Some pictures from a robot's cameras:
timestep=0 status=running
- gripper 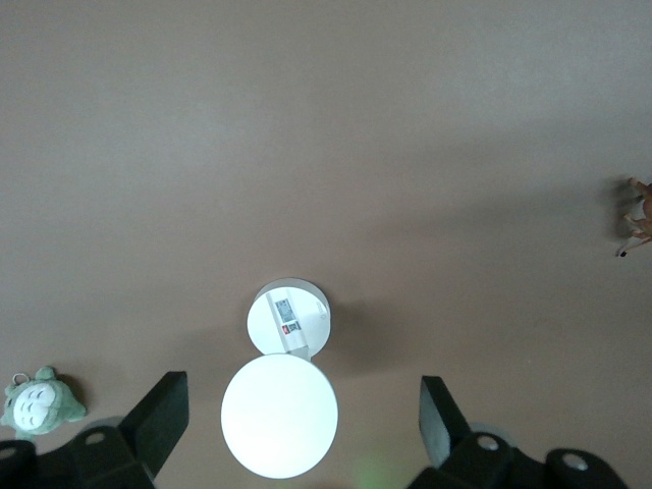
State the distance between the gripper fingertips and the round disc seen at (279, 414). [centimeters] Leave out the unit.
24.9
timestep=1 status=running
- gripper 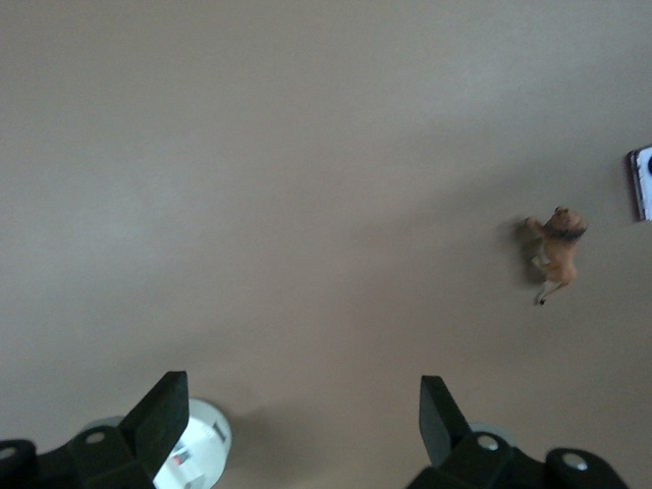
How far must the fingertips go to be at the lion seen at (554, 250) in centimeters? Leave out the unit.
38.7
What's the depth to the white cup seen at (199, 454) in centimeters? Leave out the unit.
48.3
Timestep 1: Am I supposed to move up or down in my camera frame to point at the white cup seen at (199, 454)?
down
